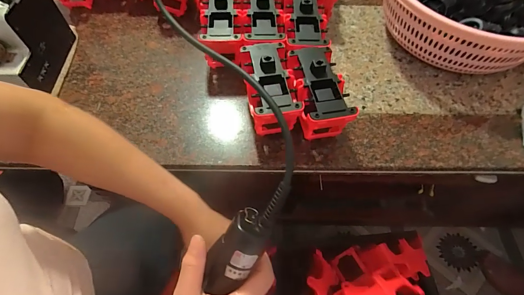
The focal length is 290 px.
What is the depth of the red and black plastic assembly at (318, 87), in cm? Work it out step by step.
Endpoints: (313, 47), (332, 136)
Real size: about 15.9 cm
Size in the image = sqrt((332 - 313)^2 + (136 - 47)^2) = 91 px
Depth = focal length * real size / size in the image = 290 * 15.9 / 91 = 50.7 cm
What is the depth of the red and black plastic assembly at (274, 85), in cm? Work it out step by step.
Endpoints: (259, 43), (280, 132)
Real size: about 15.8 cm
Size in the image = sqrt((280 - 259)^2 + (132 - 43)^2) = 91 px
Depth = focal length * real size / size in the image = 290 * 15.8 / 91 = 50.4 cm
